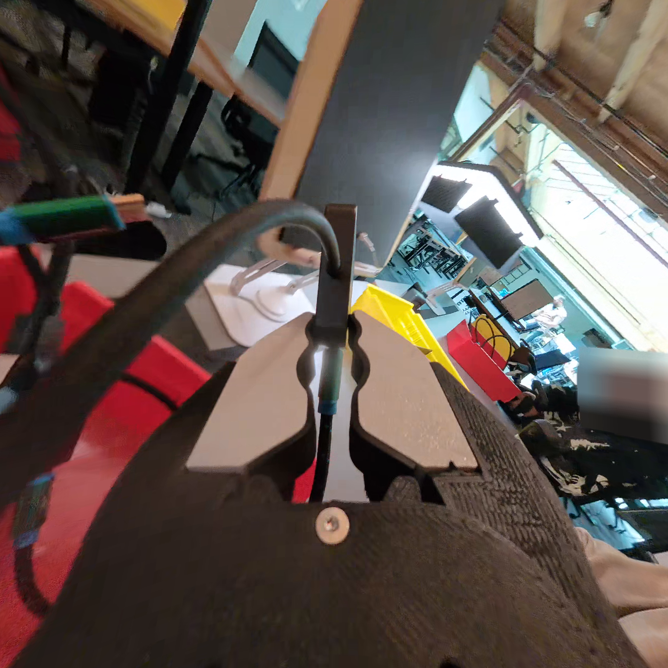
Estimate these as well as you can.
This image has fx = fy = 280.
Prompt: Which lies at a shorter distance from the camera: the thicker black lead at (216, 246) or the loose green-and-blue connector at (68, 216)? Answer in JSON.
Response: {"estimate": "thicker black lead"}

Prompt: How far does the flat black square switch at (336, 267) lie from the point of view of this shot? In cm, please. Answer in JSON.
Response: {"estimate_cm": 11}

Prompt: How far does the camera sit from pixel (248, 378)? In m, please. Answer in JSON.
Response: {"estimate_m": 0.09}

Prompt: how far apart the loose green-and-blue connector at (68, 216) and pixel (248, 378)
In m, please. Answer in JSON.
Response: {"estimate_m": 0.09}

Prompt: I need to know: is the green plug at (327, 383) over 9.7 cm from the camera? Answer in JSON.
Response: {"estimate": true}

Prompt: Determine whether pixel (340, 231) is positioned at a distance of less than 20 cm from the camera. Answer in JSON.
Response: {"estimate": true}

